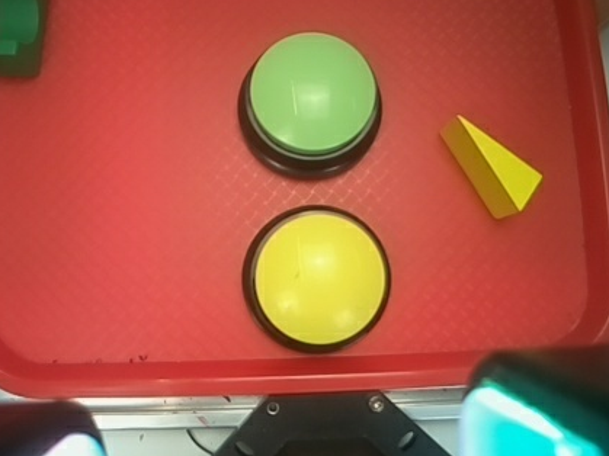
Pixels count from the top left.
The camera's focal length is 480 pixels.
**Is the pale green-topped button at (311, 99) sitting left or right of the small yellow wedge in the photo?
1) right
2) left**
2

**Does the dark green notched block at (12, 21) need to move down or up in the image so that it reaches the pale green-topped button at (311, 99)?
1) up
2) down**
2

**In the wrist camera image, does the small yellow wedge need to be moved right or left to be at the red tray at (108, 251)?
1) right
2) left**
2

**Determine whether the red tray at (108, 251) is down or up from the dark green notched block at (12, 21) in the image.
1) down
2) up**
1

**To reach the dark green notched block at (12, 21), does the red tray at (108, 251) need to go left or right, judging by the image?
1) left
2) right**
1

